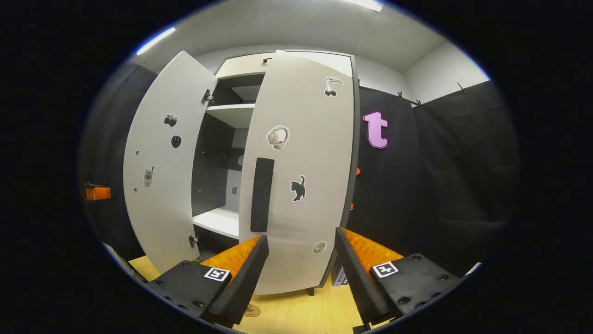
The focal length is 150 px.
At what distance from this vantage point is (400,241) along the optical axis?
79.0 centimetres

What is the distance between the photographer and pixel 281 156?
1.013 ft

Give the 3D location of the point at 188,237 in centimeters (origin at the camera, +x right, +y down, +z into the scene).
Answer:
(-40.0, 27.7, 38.3)

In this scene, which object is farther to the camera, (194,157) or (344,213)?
(194,157)

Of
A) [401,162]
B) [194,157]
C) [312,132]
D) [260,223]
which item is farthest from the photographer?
[401,162]

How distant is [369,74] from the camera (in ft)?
4.089

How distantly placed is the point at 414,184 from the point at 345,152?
0.869m

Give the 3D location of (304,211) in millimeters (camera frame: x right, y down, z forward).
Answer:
(17, 106, 331)

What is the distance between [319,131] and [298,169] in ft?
0.375

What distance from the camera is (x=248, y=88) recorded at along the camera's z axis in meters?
0.577

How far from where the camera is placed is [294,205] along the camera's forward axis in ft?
1.059

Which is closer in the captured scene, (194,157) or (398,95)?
(194,157)

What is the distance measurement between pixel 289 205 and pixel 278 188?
0.051 m

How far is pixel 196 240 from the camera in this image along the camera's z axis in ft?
1.384

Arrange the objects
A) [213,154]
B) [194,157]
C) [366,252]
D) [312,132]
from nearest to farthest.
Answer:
[366,252] < [312,132] < [194,157] < [213,154]

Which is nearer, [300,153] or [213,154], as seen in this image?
[300,153]

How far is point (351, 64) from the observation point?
39.4cm

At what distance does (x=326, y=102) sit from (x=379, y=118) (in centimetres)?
77.4

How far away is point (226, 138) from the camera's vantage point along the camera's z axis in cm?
66.0

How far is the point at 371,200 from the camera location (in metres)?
0.850

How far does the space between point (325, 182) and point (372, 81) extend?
1660mm

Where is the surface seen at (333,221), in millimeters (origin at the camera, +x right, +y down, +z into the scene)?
(95, 150, 359)

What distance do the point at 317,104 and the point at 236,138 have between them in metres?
0.554
